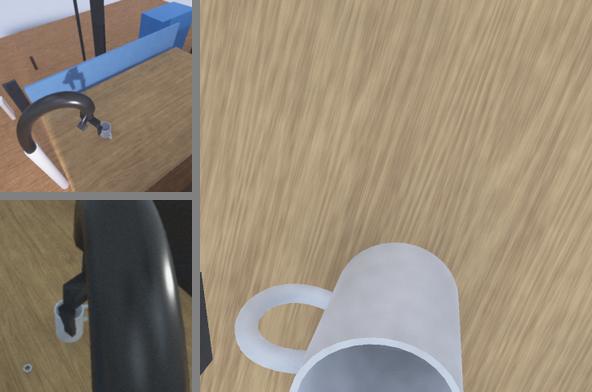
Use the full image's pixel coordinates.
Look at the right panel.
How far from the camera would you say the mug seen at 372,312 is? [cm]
Close to 20 centimeters.
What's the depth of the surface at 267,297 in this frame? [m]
Estimated at 0.24 meters.
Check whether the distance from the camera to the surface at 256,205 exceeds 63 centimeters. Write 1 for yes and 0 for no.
0
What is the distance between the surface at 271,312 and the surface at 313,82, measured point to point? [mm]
Around 139 millimeters, point to point.
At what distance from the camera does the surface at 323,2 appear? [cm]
Around 24 centimeters.
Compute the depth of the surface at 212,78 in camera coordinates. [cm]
Roughly 25 centimeters.
